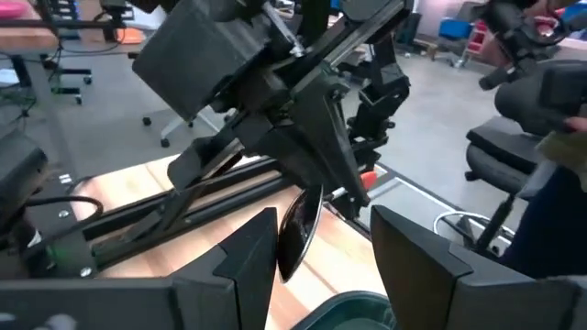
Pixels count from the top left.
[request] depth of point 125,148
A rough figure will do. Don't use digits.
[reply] two hundred fourteen centimetres
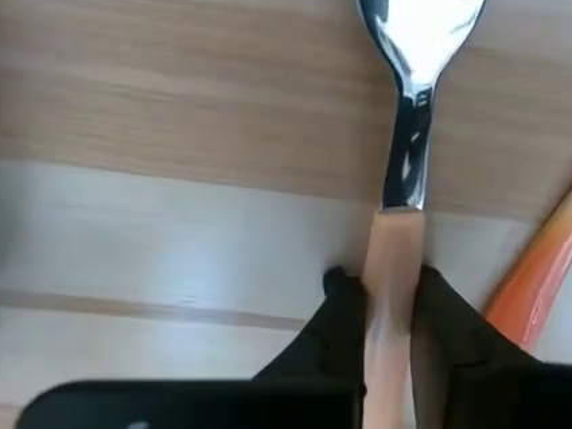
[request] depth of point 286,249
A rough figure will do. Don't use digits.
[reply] ten centimetres
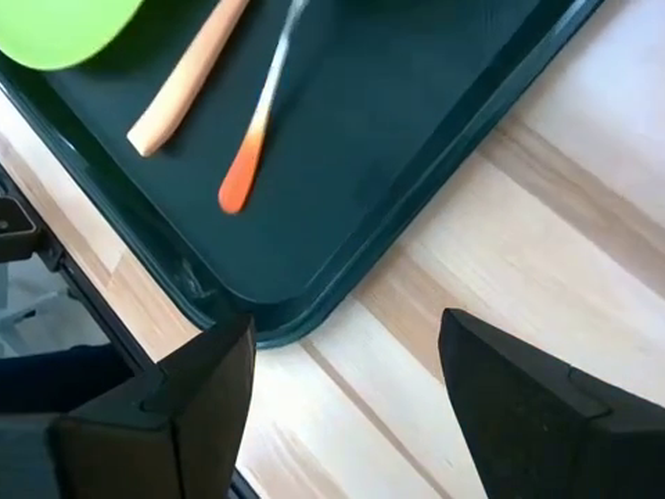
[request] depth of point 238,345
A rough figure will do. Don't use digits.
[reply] nine centimetres
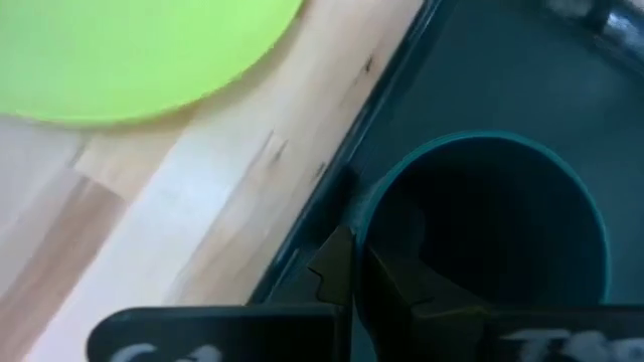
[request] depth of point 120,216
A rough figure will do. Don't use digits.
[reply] eighteen centimetres
